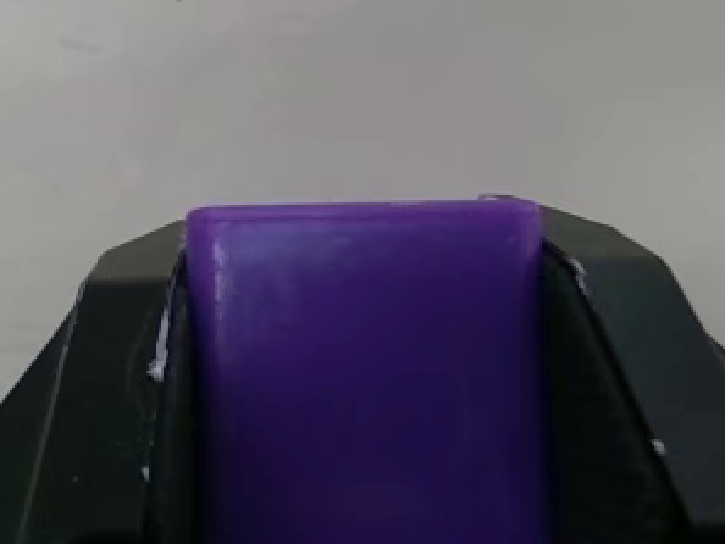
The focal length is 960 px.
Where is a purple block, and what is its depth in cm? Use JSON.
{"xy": [364, 335], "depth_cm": 7.7}
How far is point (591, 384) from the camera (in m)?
0.068
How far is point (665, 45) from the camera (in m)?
0.110
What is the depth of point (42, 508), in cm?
6.0
